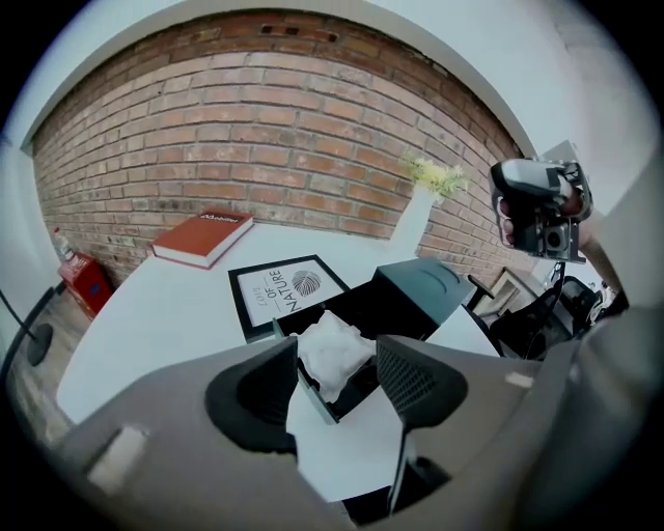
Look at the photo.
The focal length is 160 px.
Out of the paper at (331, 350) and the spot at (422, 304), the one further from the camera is the spot at (422, 304).
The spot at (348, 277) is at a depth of 367 millimeters.
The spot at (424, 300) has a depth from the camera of 243 millimeters.
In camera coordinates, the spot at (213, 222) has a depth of 360 millimeters.
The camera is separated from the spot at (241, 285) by 254 millimeters.
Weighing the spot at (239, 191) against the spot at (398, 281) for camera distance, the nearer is the spot at (398, 281).
